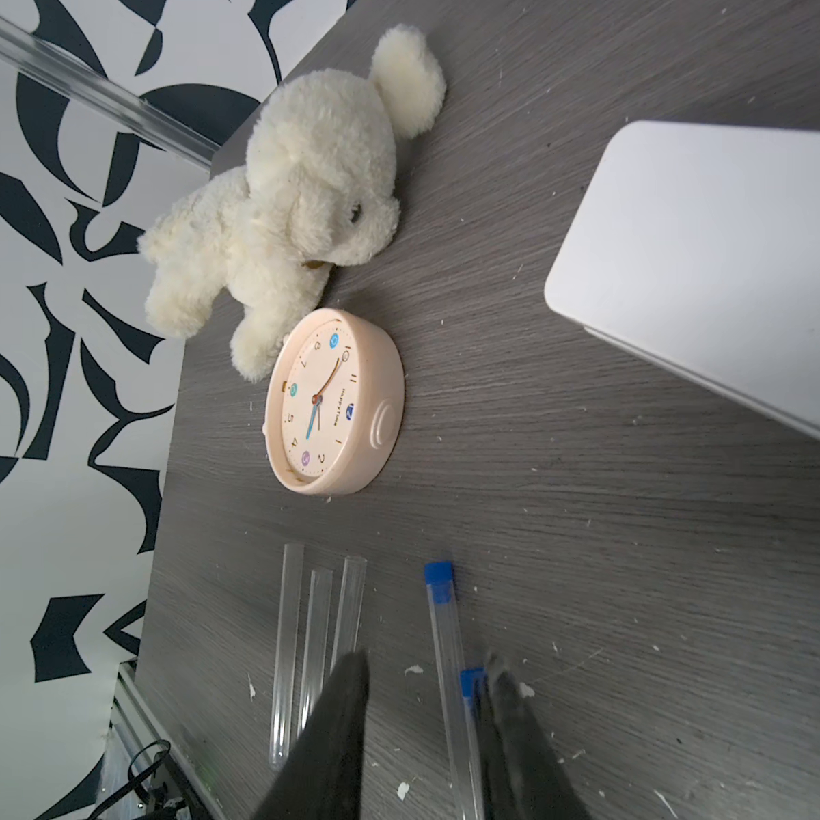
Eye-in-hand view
Q: In gripper coordinates, how is the cream plush dog offset from the fingertips (inches)?
A: That's 3.3 inches left, 2.6 inches up and 9.2 inches forward.
Q: Is the gripper going to be short of the beige clock even after moving 5 inches in the direction it points?
A: yes
Q: how far to the test tube at (439, 573) from the fingertips
Answer in inches.
A: Around 6.1 inches to the test tube at (439, 573).
Q: Can you confirm the jaws are lined up with the beige clock to within 1 inch?
A: no
